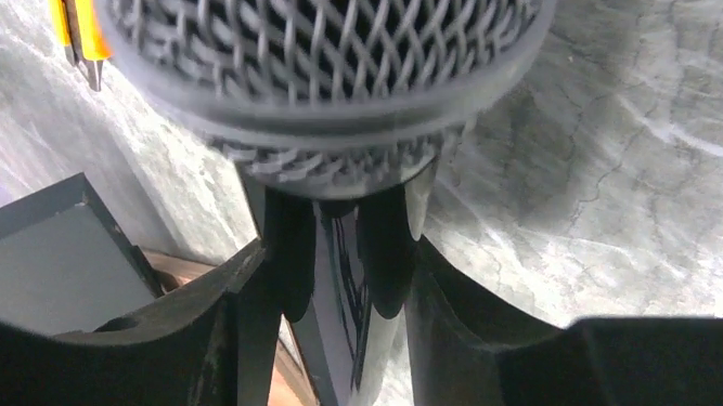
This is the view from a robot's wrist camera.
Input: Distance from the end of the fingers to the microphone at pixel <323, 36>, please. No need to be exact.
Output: 9 cm.
